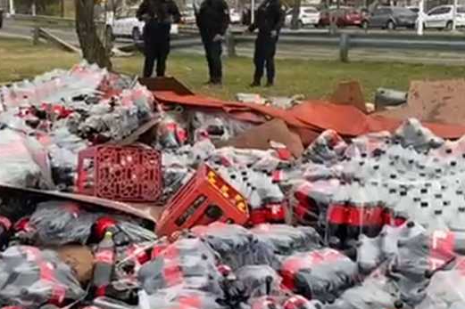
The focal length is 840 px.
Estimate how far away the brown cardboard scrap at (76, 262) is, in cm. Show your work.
Opposite edges: (62, 247), (89, 279)
Physical size: about 22.1 cm
Size in the image = sqrt((89 - 62)^2 + (279 - 247)^2) = 42 px
Depth = focal length * physical size / size in the image = 840 * 22.1 / 42 = 442.0 cm
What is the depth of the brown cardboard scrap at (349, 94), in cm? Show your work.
Opposite edges: (327, 99), (365, 99)
Physical size: about 33.9 cm
Size in the image = 365 - 327 = 38 px
Depth = focal length * physical size / size in the image = 840 * 33.9 / 38 = 749.4 cm
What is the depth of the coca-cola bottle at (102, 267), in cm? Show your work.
Opposite edges: (107, 231), (100, 296)
Physical size: about 32.7 cm
Size in the image = sqrt((107 - 100)^2 + (296 - 231)^2) = 65 px
Depth = focal length * physical size / size in the image = 840 * 32.7 / 65 = 422.6 cm
